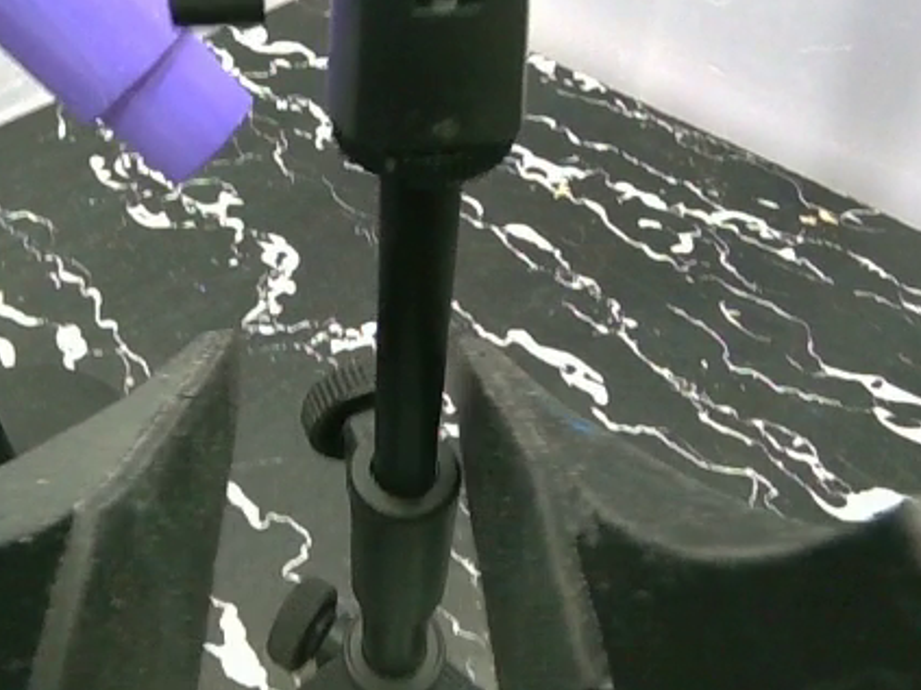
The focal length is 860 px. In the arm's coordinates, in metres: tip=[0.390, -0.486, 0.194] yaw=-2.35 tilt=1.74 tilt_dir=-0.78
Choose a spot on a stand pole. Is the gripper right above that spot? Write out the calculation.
Stand pole: pixel (416, 288)
Spot straight below the gripper: (345, 394)
Gap right in the image ≈ 0.009 m
Gap up in the image ≈ -0.023 m, after correcting for the viewing angle (in raw pixels, the point is above the landing spot)
Image right, in the arm's axes = (cos(yaw), sin(yaw)) = (cos(-2.35), sin(-2.35)) = (-0.703, -0.711)
Image up, in the arm's axes = (-sin(yaw), cos(yaw)) = (0.711, -0.703)
Move = gap right * image right + gap up * image up = 0.009 * (-0.703, -0.711) + (-0.023) * (0.711, -0.703) = (-0.023, 0.010) m
Goal = tip + move = (0.390, -0.486) + (-0.023, 0.010) = (0.367, -0.476) m
Distance to move = sqrt((-0.023)^2 + 0.010^2) = 0.025 m
Lined up (within 0.02 m)? 0.025 >= 0.02, so no
